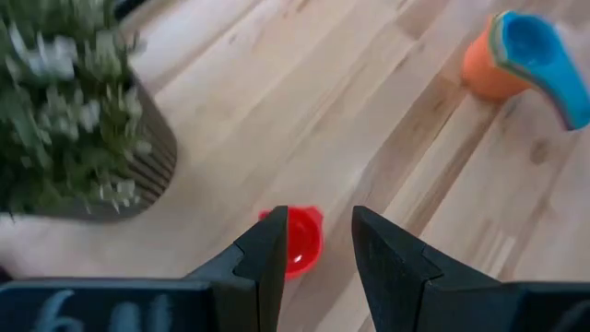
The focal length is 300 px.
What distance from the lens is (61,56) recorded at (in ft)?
0.375

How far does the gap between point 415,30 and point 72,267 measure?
0.458 m

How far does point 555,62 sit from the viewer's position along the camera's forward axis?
30.5 cm

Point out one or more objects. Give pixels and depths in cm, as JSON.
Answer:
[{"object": "stacked cups", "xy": [502, 56], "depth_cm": 30.6}]

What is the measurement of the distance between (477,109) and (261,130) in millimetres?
261

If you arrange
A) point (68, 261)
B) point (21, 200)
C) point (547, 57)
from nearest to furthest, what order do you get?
point (21, 200) → point (68, 261) → point (547, 57)

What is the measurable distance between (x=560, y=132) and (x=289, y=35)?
1.158ft

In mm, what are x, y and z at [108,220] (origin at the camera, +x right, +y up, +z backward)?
(-176, -49, -276)

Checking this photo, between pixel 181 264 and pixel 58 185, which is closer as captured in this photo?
pixel 58 185

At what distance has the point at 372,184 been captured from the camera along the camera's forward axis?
1.050ft

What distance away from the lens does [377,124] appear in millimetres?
340

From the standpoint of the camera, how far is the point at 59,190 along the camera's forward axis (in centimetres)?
14.7

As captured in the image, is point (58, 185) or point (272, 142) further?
point (272, 142)

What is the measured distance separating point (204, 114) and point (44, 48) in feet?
0.670

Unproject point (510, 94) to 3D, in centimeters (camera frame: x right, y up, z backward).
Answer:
(24.6, 8.5, -34.1)

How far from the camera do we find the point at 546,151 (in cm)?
35.4

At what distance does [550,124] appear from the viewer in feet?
1.197

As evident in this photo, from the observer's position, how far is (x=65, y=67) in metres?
0.116
